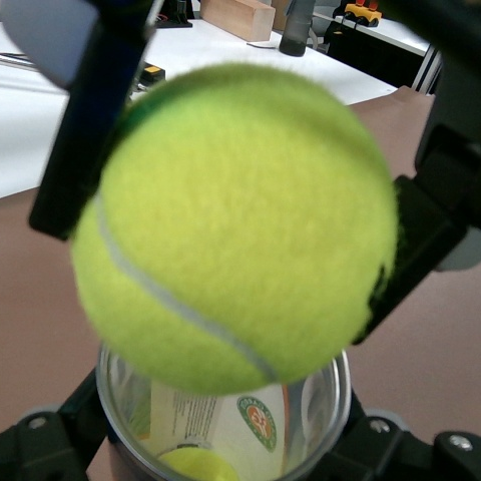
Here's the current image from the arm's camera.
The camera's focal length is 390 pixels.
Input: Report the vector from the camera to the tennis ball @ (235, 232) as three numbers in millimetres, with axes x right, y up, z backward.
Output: (-2, 2, -78)
